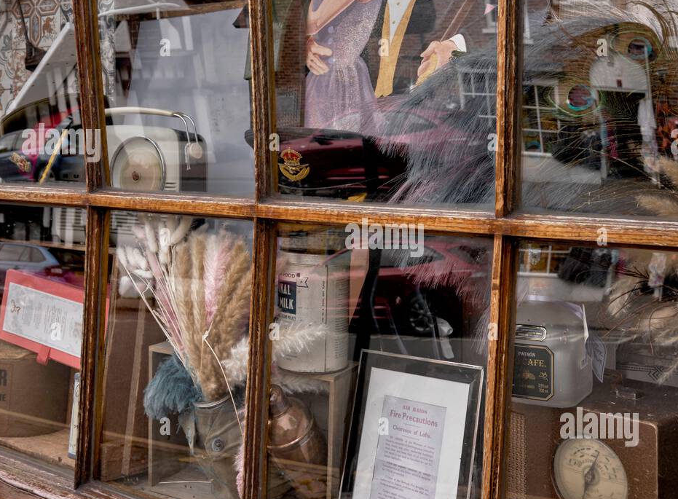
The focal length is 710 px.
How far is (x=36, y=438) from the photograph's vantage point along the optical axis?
1568mm

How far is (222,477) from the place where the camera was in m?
1.27

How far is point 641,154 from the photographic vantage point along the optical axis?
35.6 inches

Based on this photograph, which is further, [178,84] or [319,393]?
[178,84]

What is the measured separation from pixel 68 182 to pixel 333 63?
0.64 meters

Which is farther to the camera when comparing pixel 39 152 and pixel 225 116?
pixel 39 152

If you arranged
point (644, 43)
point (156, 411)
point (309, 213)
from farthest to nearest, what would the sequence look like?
point (156, 411) → point (309, 213) → point (644, 43)

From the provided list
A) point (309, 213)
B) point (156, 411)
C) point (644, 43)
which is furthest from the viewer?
point (156, 411)

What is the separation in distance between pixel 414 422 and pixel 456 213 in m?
0.33

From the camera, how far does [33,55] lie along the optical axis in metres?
1.59

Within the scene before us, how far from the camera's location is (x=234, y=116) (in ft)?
4.15

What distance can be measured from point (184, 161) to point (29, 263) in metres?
0.49

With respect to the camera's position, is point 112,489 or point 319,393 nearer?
point 319,393

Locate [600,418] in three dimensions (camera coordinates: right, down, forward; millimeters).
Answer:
(347, 225, 919)

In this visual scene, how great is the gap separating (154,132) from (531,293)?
0.82 m

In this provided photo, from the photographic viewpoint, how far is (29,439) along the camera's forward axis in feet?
5.17

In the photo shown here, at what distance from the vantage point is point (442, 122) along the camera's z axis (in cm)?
106

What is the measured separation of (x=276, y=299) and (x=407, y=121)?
1.17ft

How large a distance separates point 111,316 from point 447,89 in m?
0.80

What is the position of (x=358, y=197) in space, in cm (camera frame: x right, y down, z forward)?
(3, -8, 111)

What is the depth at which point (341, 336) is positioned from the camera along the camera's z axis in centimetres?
116

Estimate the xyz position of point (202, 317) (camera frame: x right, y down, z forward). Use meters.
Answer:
(-0.25, 0.12, 1.30)

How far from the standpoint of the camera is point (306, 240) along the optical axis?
1.15 metres
